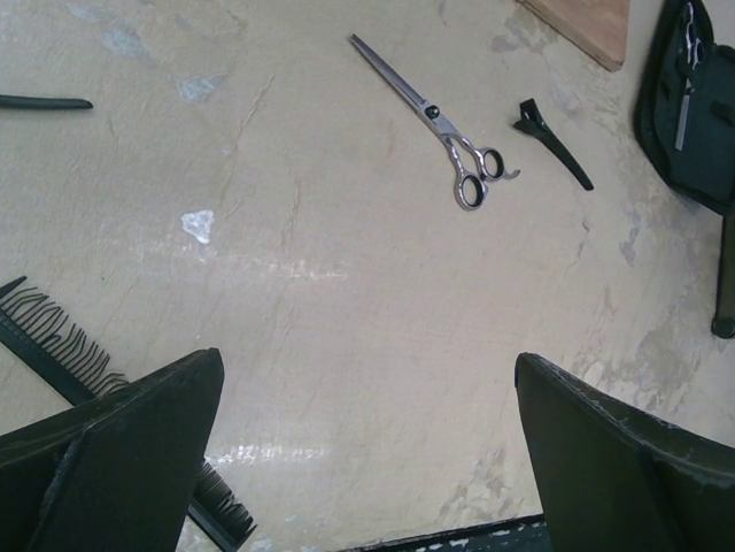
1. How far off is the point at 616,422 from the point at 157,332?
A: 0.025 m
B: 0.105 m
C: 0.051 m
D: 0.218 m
D
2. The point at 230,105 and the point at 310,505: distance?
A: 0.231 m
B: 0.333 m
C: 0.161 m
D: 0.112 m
A
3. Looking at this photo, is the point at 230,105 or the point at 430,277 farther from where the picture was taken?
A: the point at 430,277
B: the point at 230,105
A
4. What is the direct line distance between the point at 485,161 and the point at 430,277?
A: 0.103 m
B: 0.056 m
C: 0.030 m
A
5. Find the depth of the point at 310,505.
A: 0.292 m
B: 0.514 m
A
